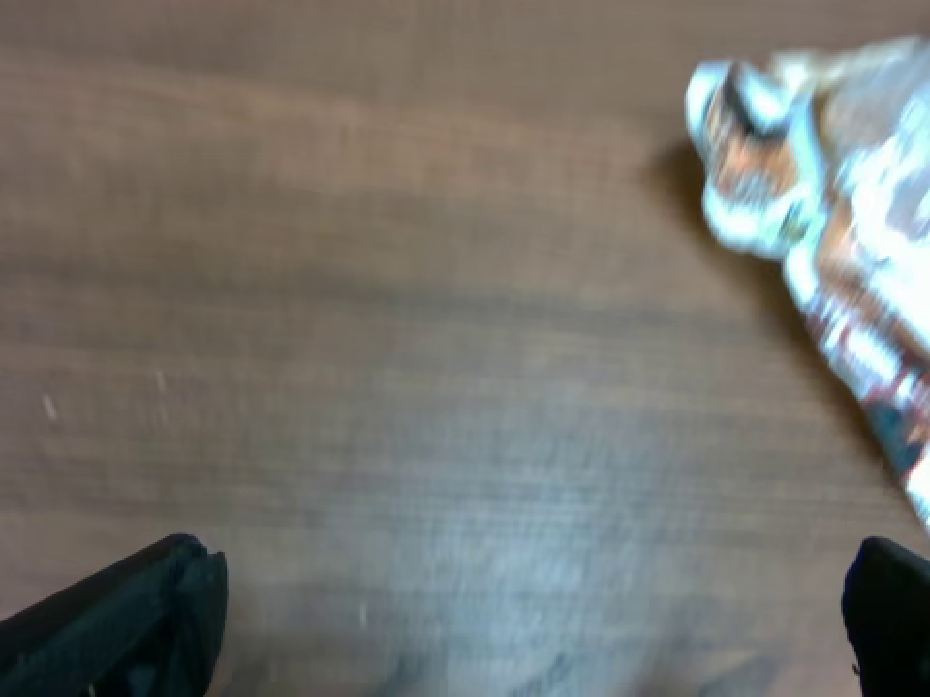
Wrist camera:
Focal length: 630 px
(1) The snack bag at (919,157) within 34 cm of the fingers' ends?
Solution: Yes
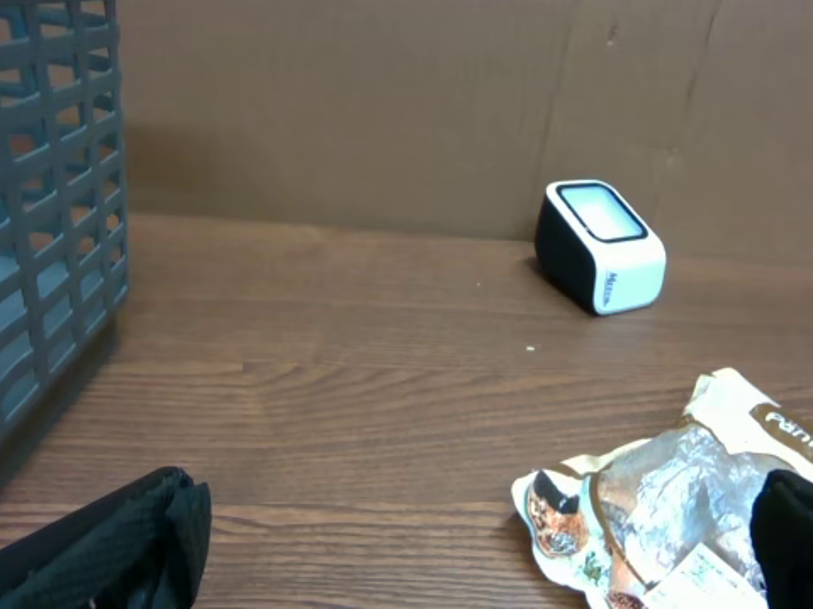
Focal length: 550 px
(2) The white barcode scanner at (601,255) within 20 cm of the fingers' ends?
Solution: No
